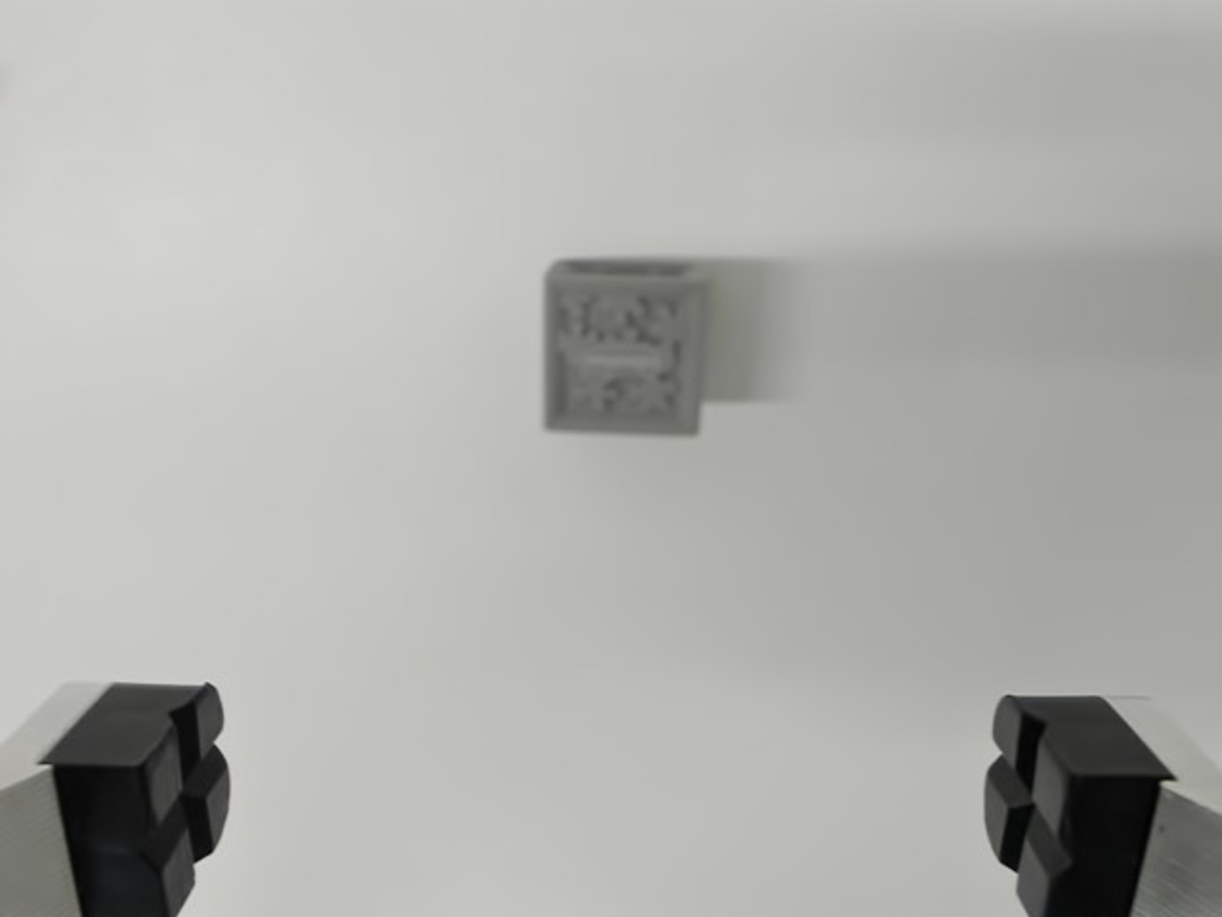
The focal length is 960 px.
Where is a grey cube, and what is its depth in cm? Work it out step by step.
Location: (625, 319)
Edges: (546, 343), (703, 348)
Apparent size = √((703 − 546)² + (348 − 343)²) = 157 px
Physical size ≈ 5.3 cm
Distance from the camera = focal length × physical size / apparent size = 960 × 5.3 / 157 = 32.4 cm
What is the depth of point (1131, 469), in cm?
38.9
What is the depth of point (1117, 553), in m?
0.399
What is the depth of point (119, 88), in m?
0.352
